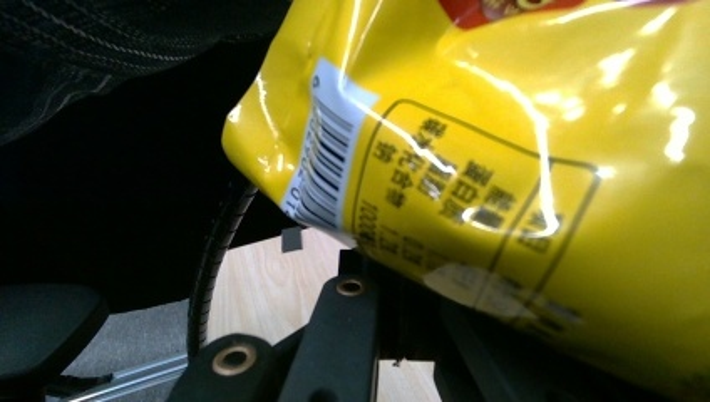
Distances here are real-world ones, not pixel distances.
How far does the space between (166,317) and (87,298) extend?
3.767 ft

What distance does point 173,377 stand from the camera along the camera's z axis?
104.1 centimetres

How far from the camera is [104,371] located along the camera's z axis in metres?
1.085

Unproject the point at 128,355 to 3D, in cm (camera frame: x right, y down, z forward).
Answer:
(-70.8, 48.5, 113.0)

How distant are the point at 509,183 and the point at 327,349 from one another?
3.9 cm

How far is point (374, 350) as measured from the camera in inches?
2.38

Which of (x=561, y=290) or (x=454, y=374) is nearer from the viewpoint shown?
(x=561, y=290)

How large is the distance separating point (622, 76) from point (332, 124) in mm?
42

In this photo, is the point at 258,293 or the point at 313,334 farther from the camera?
the point at 258,293

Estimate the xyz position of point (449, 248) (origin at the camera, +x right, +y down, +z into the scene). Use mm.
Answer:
(14, 7, 55)

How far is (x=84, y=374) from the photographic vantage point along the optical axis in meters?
1.078

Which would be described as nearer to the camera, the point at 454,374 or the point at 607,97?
the point at 607,97

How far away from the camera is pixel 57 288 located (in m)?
0.277

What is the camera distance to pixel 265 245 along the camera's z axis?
1.298 ft

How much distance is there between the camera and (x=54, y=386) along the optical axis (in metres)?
1.021

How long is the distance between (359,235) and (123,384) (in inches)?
50.50

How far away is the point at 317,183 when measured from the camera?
0.067 m

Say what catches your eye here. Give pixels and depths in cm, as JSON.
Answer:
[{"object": "bag", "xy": [519, 168], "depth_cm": 4.9}]
